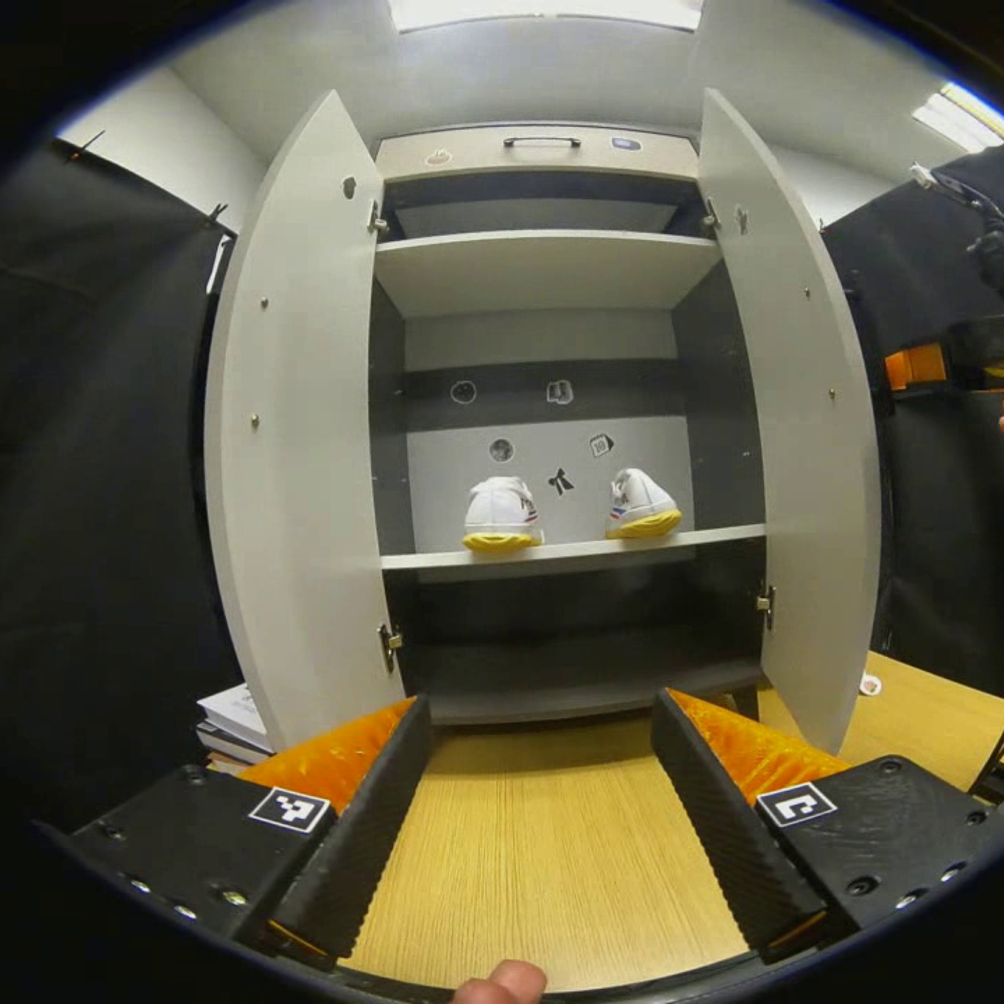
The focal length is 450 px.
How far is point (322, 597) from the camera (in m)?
0.346
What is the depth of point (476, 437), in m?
0.740
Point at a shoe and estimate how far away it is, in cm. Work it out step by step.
Pixel: (501, 504)
Opposite edges: (466, 514), (536, 514)
Size in the image = 536 - 466 = 70 px
Real size ~ 7.1 cm
Depth = focal length * real size / size in the image = 450 * 7.1 / 70 = 45.6 cm
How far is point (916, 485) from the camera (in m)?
0.847
